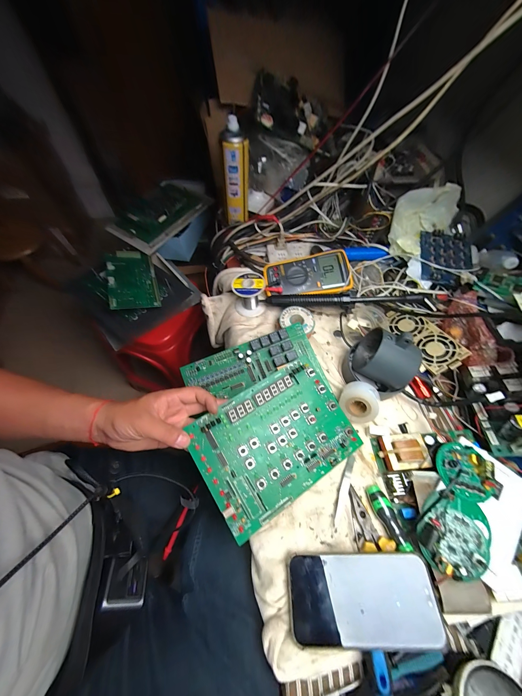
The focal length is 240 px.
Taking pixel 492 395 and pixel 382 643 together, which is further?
pixel 492 395

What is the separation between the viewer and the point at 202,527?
38.7 cm

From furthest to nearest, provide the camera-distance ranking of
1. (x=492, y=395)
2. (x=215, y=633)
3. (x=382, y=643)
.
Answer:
(x=492, y=395) → (x=215, y=633) → (x=382, y=643)

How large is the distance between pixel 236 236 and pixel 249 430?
0.487 m

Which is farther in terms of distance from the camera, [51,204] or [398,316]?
[51,204]

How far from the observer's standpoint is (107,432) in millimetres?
302

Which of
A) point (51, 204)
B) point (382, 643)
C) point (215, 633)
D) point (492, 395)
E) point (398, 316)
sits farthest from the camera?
point (51, 204)

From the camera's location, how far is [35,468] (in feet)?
1.076

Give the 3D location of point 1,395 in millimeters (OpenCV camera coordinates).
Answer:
(-329, 60, 307)

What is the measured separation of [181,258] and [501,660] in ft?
3.282

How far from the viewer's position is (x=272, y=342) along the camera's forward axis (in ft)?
1.387

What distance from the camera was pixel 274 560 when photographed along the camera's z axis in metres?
0.313

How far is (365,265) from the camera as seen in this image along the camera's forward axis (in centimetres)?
54.9

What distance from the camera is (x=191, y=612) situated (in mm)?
314

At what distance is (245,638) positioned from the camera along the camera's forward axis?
29.1 centimetres

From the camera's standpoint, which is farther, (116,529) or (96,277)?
(96,277)

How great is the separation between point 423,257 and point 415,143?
369 mm

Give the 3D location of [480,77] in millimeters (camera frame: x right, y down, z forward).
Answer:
(443, -545, 487)

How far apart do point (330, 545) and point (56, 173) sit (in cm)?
179.5

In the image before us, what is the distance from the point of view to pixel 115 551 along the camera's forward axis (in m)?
0.327

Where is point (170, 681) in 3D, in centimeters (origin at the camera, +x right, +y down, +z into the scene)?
(-10.1, 37.5, 27.2)

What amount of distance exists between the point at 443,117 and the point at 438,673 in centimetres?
96.7

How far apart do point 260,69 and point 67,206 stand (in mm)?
1041
